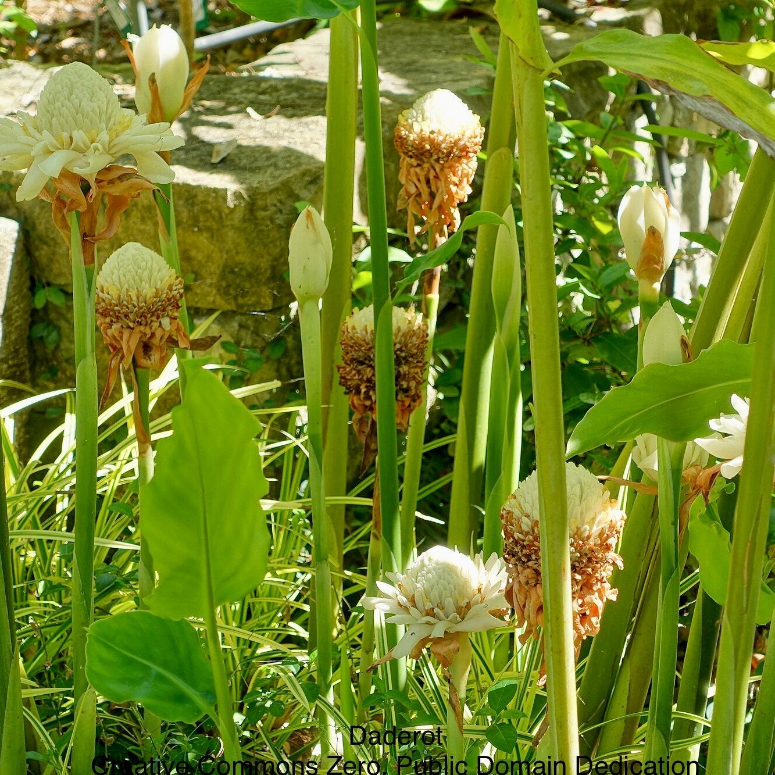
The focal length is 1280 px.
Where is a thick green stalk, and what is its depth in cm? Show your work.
Location: (544, 385)
Endpoints: (528, 0), (565, 760)
Size in pixels = sqrt((565 - 528)**2 + (760 - 0)**2) = 761 px
True size ~ 67.2 cm
Distance from the camera = focal length * true size / size in pixels = 1280 * 67.2 / 761 = 113.0 cm
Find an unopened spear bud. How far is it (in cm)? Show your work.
Location: (649, 232)
Endpoints: (644, 185), (655, 286)
Size in pixels = sqrt((655 - 644)**2 + (286 - 185)**2) = 102 px
True size ~ 10.5 cm
Distance from the camera = focal length * true size / size in pixels = 1280 * 10.5 / 102 = 131.8 cm
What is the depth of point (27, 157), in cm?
143.5
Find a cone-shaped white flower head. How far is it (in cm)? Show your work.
Location: (584, 549)
Endpoints: (572, 463), (577, 646)
Size in pixels = sqrt((577 - 572)**2 + (646 - 463)**2) = 183 px
True size ~ 20.2 cm
Distance from the camera = focal length * true size / size in pixels = 1280 * 20.2 / 183 = 141.3 cm
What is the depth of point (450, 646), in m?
1.331
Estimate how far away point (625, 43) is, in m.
1.120
